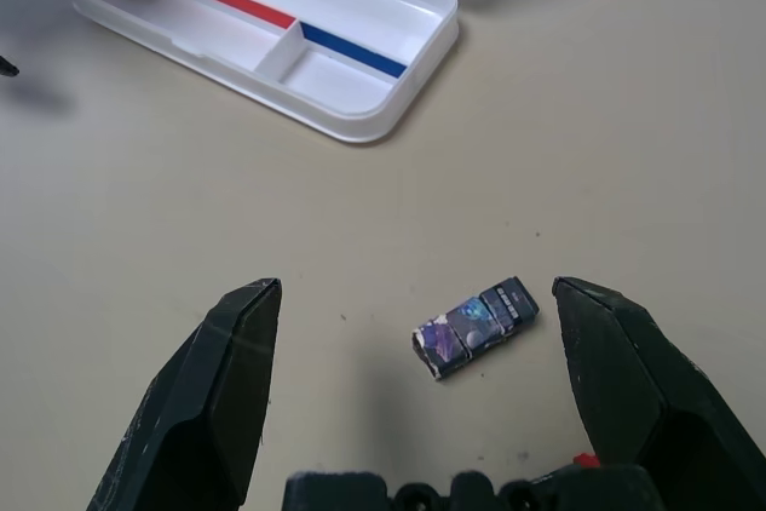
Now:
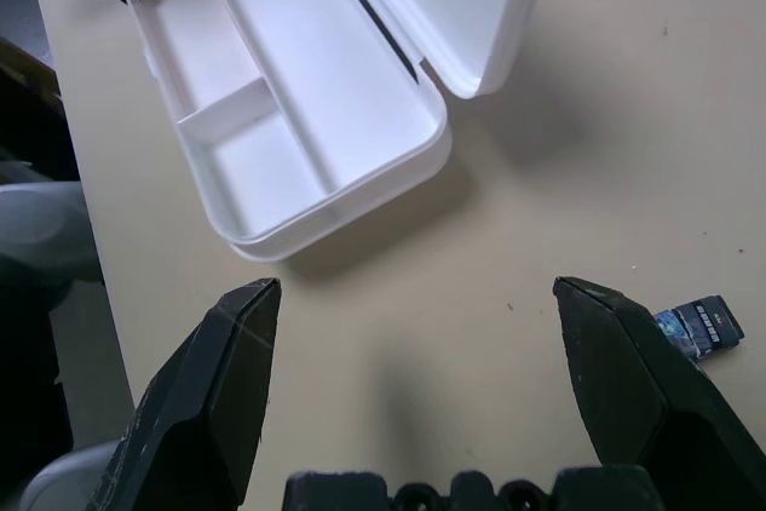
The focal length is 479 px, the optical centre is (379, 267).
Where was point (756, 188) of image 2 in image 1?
[540, 180]
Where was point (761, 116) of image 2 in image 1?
[537, 120]
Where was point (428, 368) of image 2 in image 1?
[272, 389]
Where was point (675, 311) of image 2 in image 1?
[481, 296]
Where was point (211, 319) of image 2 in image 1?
on the gripper
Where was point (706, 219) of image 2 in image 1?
[503, 212]
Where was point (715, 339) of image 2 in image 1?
[516, 316]
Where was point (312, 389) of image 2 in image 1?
hidden
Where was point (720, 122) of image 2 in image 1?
[506, 128]
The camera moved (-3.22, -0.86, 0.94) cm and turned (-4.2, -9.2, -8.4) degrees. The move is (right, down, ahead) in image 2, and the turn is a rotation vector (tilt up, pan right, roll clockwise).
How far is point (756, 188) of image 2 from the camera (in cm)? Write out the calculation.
In image 1: (540, 180)
Lens distortion: small
Without the rotation = (540, 180) rotated by (4.2, 9.2, 8.4) degrees = (649, 168)
Disparity in x = 649 − 756 = -107 px
Pixels from centre = 649 − 379 = 270 px
Depth = (focal length × move right − pixels from centre × move ahead) ÷ disparity = (479 × (-3.22) − 270 × 0.94) ÷ (-107) = (-1542.38 − 253.8) ÷ (-107) = -1796.18 ÷ (-107) = 16.8 cm
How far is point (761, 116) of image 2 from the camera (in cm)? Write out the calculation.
In image 1: (537, 120)
Lens distortion: small
Without the rotation = (537, 120) rotated by (4.2, 9.2, 8.4) degrees = (658, 101)
Disparity in x = 658 − 761 = -103 px
Pixels from centre = 658 − 379 = 279 px
Depth = (focal length × move right − pixels from centre × move ahead) ÷ disparity = (479 × (-3.22) − 279 × 0.94) ÷ (-103) = (-1542.38 − 262.26) ÷ (-103) = -1804.64 ÷ (-103) = 17.5 cm
